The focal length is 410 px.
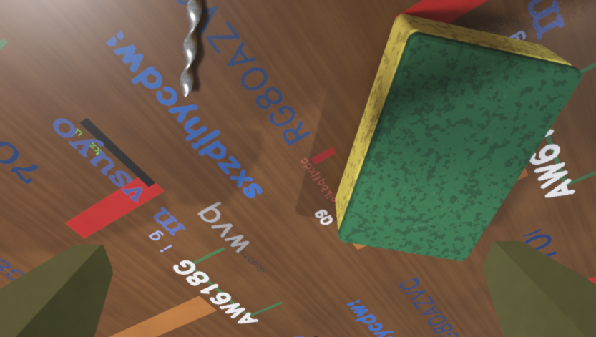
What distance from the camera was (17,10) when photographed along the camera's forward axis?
0.167m

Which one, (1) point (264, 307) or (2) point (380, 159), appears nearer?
(2) point (380, 159)

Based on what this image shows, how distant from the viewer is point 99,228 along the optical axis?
235mm

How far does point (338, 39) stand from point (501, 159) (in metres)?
0.084

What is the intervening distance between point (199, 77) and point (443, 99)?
0.104 m

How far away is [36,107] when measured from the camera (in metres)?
0.192

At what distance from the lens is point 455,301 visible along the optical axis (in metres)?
0.267

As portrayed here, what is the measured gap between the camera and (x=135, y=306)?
276 millimetres

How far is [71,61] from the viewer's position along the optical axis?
0.586 feet

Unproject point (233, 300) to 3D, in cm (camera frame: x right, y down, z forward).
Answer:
(-4.3, 8.8, 27.0)

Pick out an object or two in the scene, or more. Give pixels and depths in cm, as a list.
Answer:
- sponge [446, 136]: 16.1 cm

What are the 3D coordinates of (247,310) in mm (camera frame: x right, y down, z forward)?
(-35, 97, 276)

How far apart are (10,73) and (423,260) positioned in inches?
9.30

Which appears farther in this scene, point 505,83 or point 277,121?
point 277,121

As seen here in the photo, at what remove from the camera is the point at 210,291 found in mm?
265

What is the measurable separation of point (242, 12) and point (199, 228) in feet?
0.408

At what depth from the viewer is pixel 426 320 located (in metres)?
0.279

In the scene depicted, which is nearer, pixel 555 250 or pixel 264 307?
pixel 555 250
